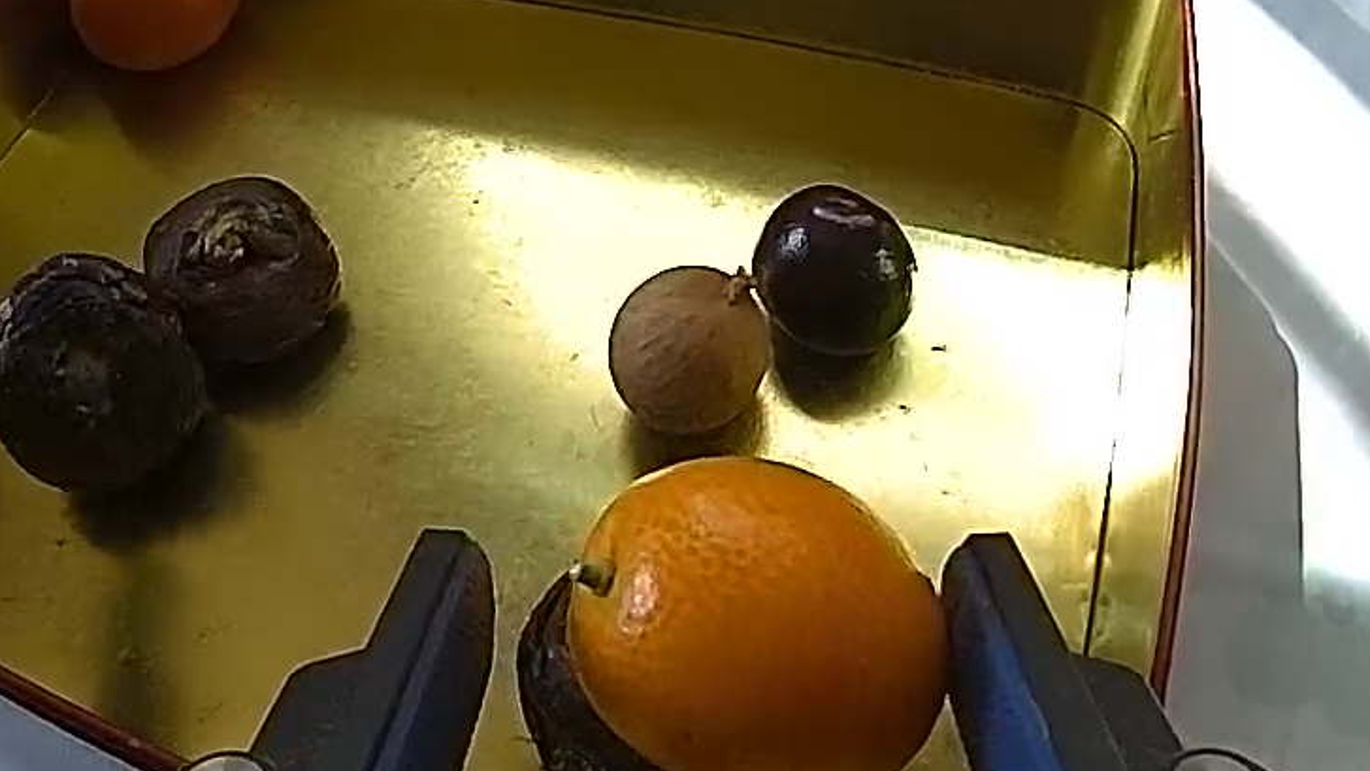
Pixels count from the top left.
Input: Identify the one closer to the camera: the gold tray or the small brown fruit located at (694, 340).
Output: small brown fruit
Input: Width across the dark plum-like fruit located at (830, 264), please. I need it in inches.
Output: 1.0
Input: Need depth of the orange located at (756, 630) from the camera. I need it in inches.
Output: 4.0
